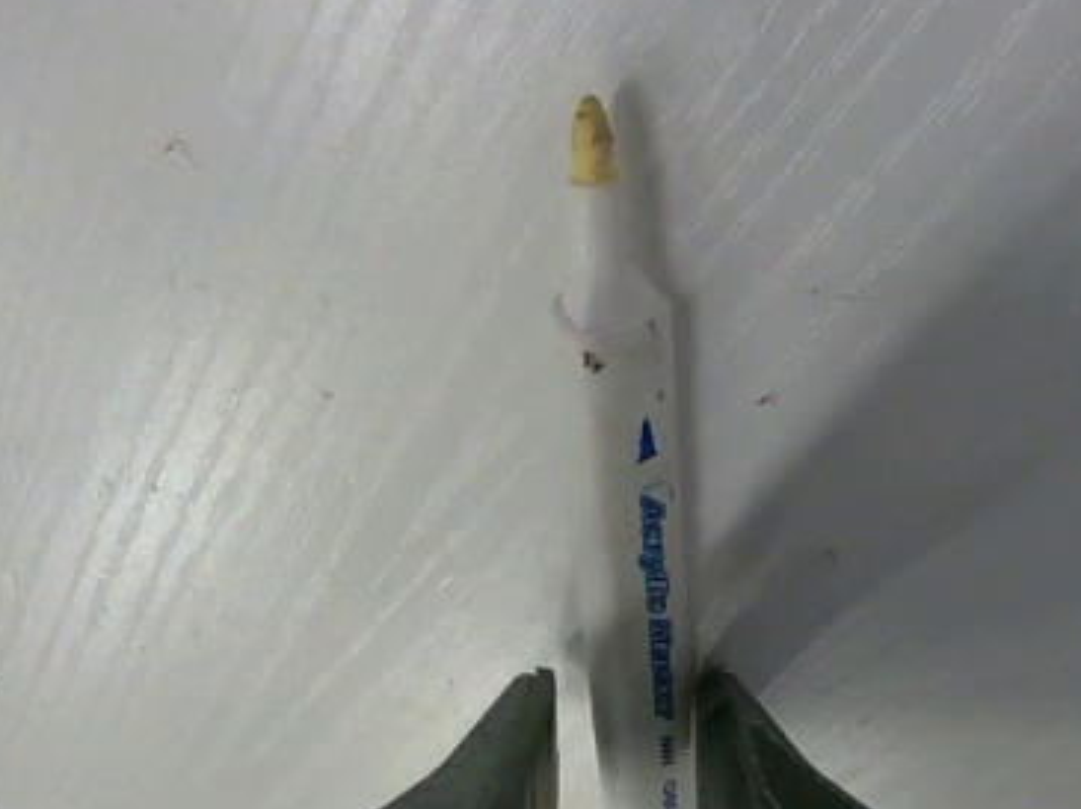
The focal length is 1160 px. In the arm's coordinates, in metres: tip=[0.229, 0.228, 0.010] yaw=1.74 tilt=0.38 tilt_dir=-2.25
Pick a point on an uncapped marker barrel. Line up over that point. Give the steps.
Uncapped marker barrel: at (644, 585)
Where the gripper would land: (628, 688)
Offset right in the image ≈ 0.004 m
Offset up in the image ≈ 0.021 m
Image right, in the arm's axes = (cos(yaw), sin(yaw)) = (cos(1.74), sin(1.74)) = (-0.168, 0.986)
Image up, in the arm's axes = (-sin(yaw), cos(yaw)) = (-0.986, -0.168)
Move = offset right · image right + offset up · image up = 0.004 · (-0.168, 0.986) + 0.021 · (-0.986, -0.168) = (-0.021, 0.000) m
New position = tip + move = (0.229, 0.228) + (-0.021, 0.000) = (0.208, 0.228) m
Length of the move = √((-0.021)² + 0.000²) = 0.021 m
Lined up before moving (within 0.02 m)? 0.021 ≥ 0.02, so no
